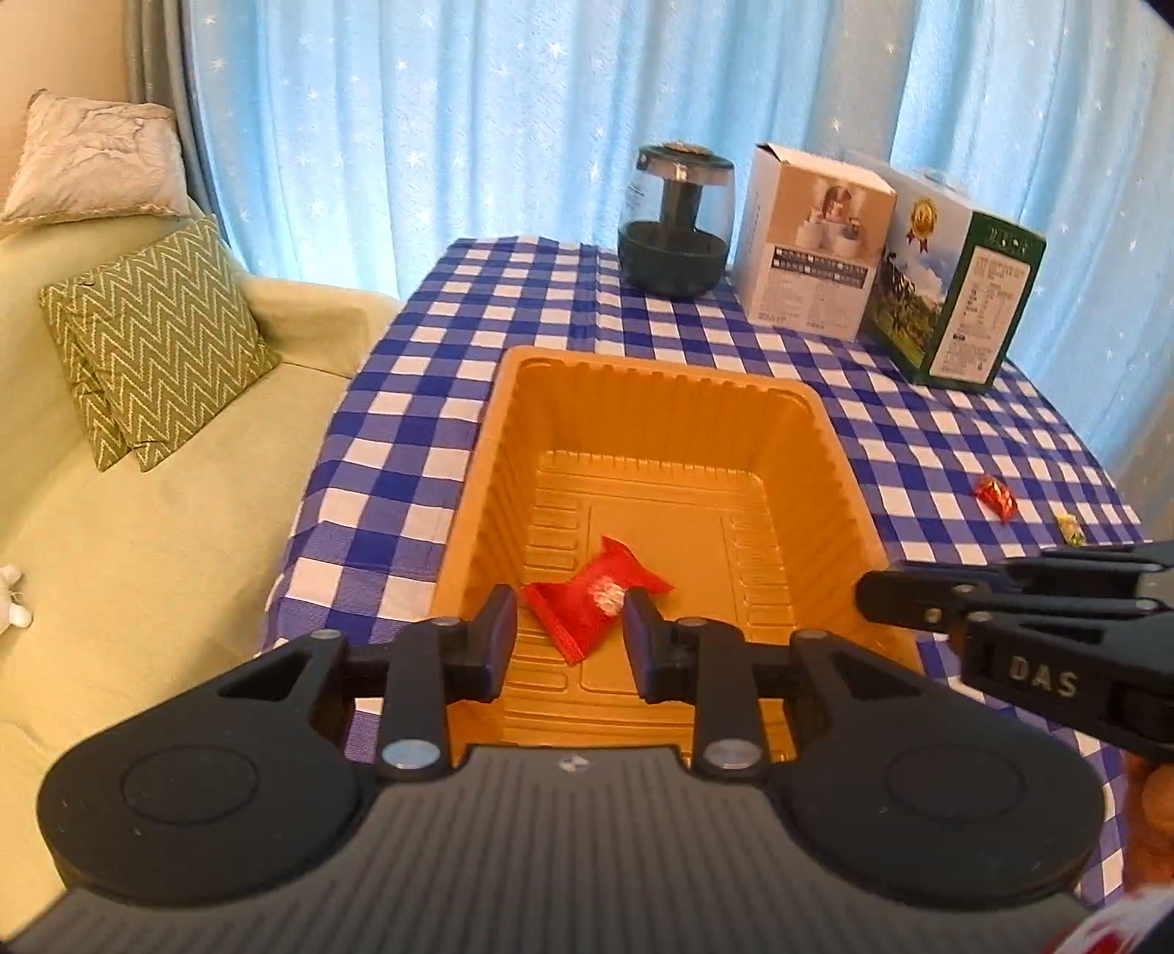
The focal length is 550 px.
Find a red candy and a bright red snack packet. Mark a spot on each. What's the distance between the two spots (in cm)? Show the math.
Red candy: at (992, 492), depth ≈ 36.8 cm
Bright red snack packet: at (577, 610), depth ≈ 26.7 cm
Offset in the image plane ≈ 36.1 cm
Depth offset = 36.8 - 26.7 = 10.1 cm
Distance = sqrt(offset in the image plane^2 + depth offset^2) = sqrt(36.1^2 + 10.1^2) = 37.5 cm
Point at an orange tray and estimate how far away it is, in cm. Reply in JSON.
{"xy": [723, 478], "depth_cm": 37.3}
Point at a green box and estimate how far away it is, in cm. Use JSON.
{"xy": [955, 276], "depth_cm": 41.3}
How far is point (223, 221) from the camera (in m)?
1.01
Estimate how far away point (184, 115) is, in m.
0.80
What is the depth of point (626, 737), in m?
0.24
